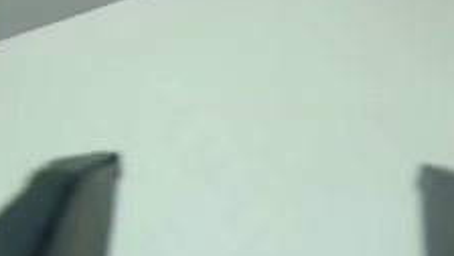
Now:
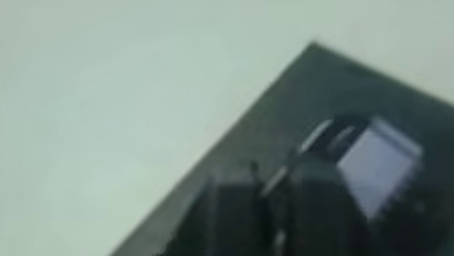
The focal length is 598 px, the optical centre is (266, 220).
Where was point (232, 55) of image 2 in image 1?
out of view
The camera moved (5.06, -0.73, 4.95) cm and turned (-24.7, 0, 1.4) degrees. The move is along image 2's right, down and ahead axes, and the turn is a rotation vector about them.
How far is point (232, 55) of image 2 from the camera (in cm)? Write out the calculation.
In image 1: out of view, so can't triangulate
Depth ~ 17.5 cm
